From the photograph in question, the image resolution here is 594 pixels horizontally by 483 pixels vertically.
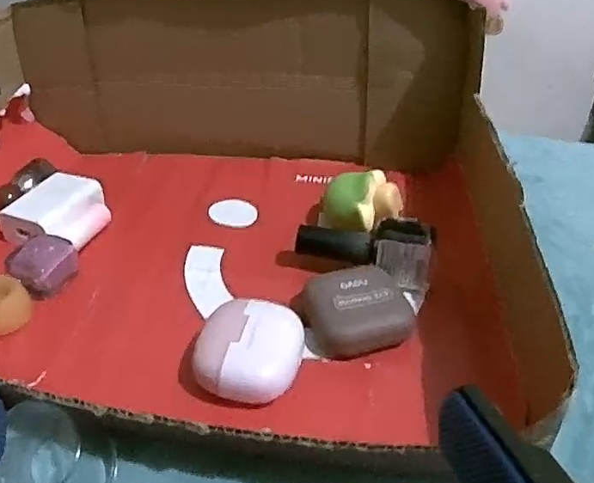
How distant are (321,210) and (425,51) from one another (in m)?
0.133

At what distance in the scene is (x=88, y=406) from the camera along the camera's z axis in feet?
0.551

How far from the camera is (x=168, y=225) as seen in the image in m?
0.330

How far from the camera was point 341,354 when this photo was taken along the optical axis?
0.786 feet

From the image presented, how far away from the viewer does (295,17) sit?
0.341 metres

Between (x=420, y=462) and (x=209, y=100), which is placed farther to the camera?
(x=209, y=100)

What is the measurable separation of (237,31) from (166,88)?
2.87 inches

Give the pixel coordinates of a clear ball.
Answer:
(48, 470)

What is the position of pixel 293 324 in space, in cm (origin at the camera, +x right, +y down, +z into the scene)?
(-0.1, 3.7, 23.3)

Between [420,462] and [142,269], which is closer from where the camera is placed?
[420,462]

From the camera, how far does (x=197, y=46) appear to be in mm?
360

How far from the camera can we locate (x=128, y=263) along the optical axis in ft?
0.972

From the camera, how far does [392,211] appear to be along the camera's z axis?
315 mm

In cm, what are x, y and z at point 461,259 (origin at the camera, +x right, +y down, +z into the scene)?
(9.3, 1.0, 28.8)

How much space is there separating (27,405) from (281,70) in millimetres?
282

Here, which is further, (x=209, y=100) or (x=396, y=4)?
(x=209, y=100)

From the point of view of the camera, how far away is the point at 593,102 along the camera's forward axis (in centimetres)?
130.4

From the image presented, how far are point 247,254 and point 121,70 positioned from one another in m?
0.188
